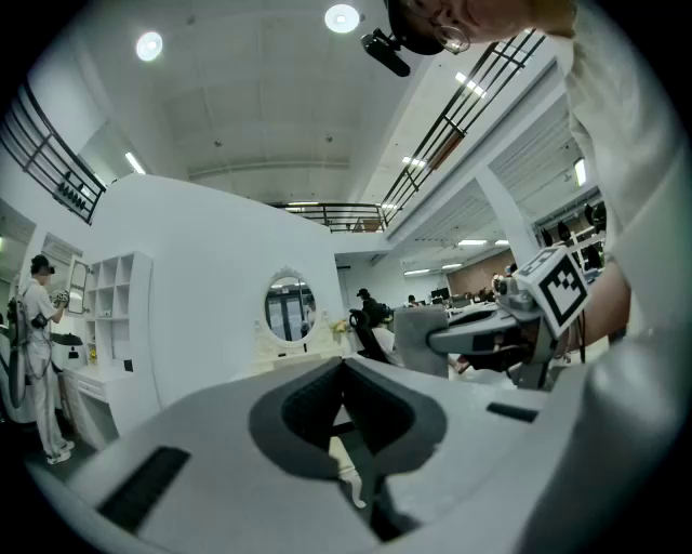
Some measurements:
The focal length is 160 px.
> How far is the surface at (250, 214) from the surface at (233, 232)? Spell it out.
twenty-eight centimetres
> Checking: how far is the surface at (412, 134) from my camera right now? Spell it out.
three hundred seven centimetres
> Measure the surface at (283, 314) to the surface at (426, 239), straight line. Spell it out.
three hundred ninety-two centimetres
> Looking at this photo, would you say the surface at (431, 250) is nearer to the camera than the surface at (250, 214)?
nope
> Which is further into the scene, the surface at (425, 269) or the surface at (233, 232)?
the surface at (425, 269)
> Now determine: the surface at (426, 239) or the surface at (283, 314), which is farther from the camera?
the surface at (426, 239)
